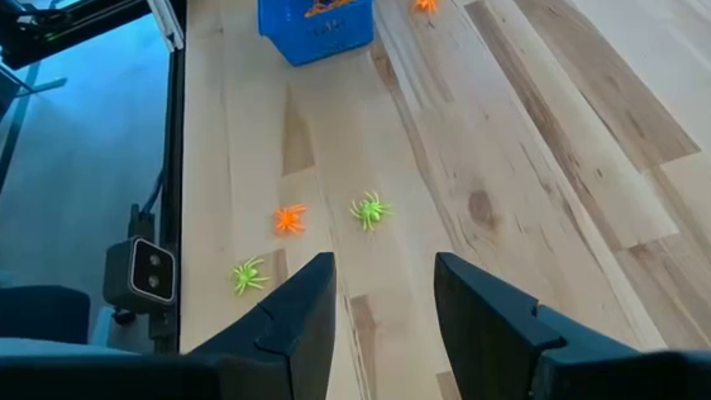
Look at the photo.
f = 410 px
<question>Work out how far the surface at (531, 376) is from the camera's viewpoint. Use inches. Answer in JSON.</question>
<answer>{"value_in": 2.4}</answer>
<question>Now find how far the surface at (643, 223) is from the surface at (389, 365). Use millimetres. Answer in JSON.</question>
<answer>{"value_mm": 192}</answer>
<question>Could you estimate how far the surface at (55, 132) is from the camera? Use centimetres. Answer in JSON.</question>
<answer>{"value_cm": 192.0}</answer>
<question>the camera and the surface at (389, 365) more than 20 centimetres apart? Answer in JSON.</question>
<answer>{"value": true}</answer>
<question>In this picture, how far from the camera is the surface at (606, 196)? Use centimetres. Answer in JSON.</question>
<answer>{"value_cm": 28.5}</answer>
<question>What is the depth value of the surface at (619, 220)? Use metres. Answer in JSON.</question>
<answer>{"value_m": 0.275}</answer>
